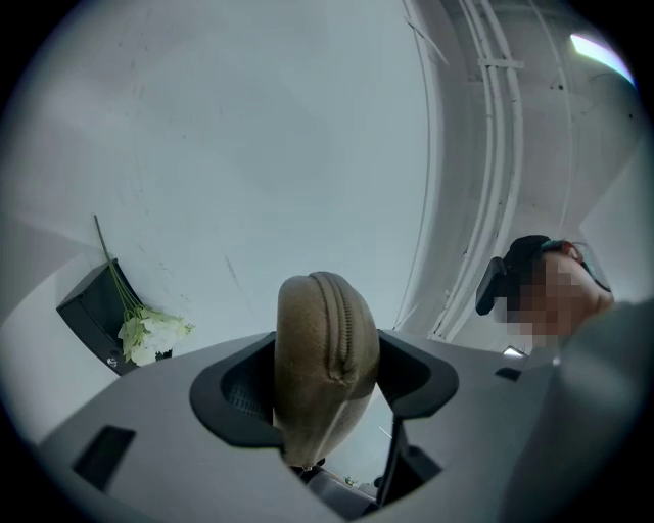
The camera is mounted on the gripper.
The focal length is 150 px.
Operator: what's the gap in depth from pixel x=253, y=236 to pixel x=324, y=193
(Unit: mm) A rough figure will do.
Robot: 80
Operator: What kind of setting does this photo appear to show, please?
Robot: An indoor room with pale walls
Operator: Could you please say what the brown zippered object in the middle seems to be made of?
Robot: Soft fabric, possibly suede-like
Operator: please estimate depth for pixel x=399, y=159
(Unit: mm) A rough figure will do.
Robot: 588
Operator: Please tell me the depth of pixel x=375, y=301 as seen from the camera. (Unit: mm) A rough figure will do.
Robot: 910
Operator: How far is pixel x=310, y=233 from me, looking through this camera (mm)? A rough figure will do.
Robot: 444
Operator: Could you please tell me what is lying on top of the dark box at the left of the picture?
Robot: White artificial-looking flowers
